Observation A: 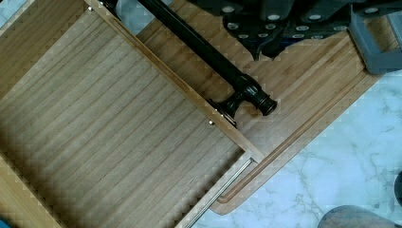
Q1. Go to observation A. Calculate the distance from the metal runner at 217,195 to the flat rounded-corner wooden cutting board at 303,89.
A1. 0.196 metres

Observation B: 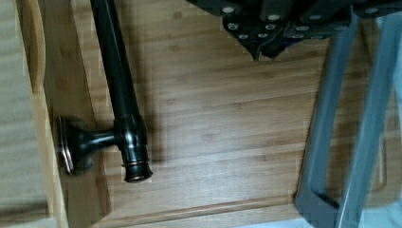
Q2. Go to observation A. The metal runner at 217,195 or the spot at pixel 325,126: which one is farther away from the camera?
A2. The spot at pixel 325,126

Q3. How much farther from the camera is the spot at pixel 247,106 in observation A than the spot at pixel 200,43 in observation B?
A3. 0.103 metres

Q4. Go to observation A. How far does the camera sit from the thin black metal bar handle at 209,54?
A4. 0.377 metres

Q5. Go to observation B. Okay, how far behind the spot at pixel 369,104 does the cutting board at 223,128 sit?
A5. 0.070 metres

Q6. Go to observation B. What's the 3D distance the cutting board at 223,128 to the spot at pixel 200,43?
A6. 0.097 metres

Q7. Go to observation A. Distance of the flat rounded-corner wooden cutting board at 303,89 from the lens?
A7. 0.418 metres

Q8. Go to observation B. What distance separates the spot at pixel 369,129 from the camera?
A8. 0.239 metres

